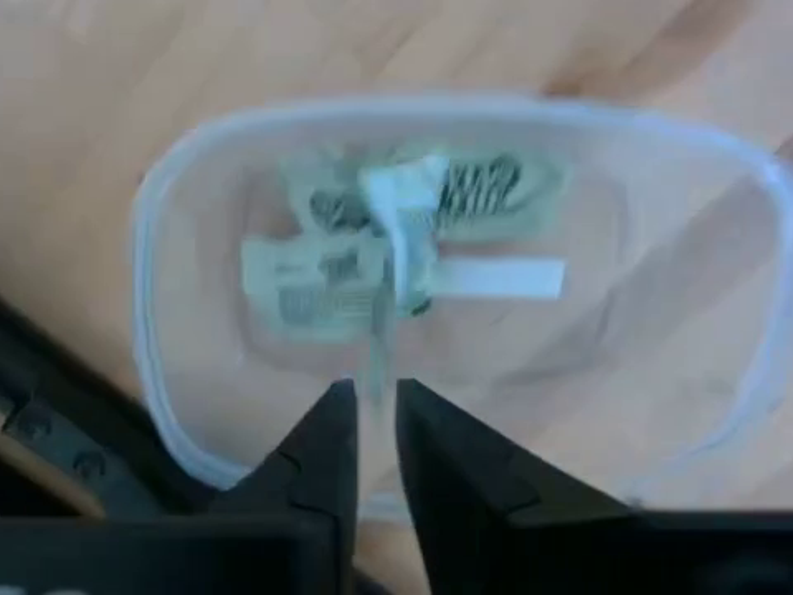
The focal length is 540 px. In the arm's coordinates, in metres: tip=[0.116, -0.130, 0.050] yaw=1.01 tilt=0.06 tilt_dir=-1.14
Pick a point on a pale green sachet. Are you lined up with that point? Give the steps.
Pale green sachet: at (380, 248)
Where the gripper would land: (363, 301)
Offset right in the image: about 0.005 m
Offset up in the image: about 0.017 m
Image right, in the arm's axes = (cos(yaw), sin(yaw)) = (cos(1.01), sin(1.01)) = (0.532, 0.847)
Image up, in the arm's axes = (-sin(yaw), cos(yaw)) = (-0.847, 0.532)
Move = offset right * image right + offset up * image up = 0.005 * (0.532, 0.847) + 0.017 * (-0.847, 0.532) = (-0.012, 0.013) m
New position = tip + move = (0.116, -0.130) + (-0.012, 0.013) = (0.104, -0.117) m
Distance to move = sqrt((-0.012)^2 + 0.013^2) = 0.018 m
Lined up (within 0.02 m)? 0.018 < 0.02, so yes
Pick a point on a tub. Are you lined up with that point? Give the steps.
Tub: at (185, 397)
Where the gripper would land: (363, 301)
Offset right in the image: about -0.059 m
Offset up in the image: about -0.039 m
Image right, in the arm's axes = (cos(yaw), sin(yaw)) = (cos(1.01), sin(1.01)) = (0.532, 0.847)
Image up, in the arm's axes = (-sin(yaw), cos(yaw)) = (-0.847, 0.532)
Move = offset right * image right + offset up * image up = -0.059 * (0.532, 0.847) + (-0.039) * (-0.847, 0.532) = (0.002, -0.071) m
New position = tip + move = (0.116, -0.130) + (0.002, -0.071) = (0.118, -0.201) m
Distance to move = sqrt(0.002^2 + (-0.071)^2) = 0.071 m
Lined up (within 0.02 m)? 0.071 >= 0.02, so no
